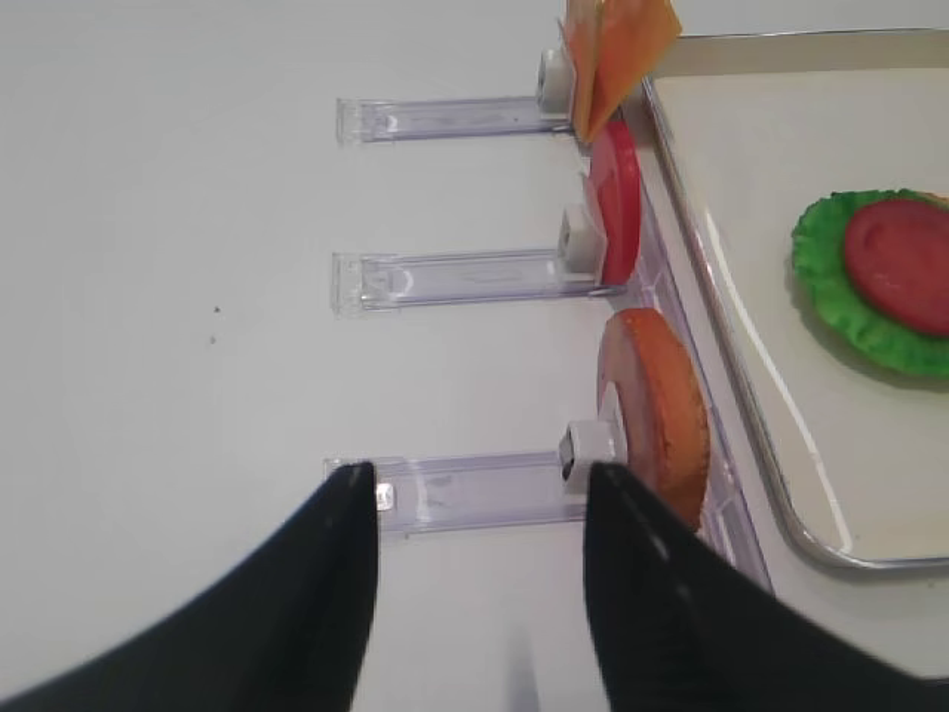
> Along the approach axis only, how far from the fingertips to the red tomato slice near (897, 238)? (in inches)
approximately 10.4in
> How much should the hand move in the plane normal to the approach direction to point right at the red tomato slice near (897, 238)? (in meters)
right 0.219m, down 0.027m
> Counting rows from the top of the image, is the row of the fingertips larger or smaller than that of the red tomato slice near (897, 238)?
larger
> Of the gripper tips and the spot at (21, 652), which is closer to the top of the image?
the gripper tips
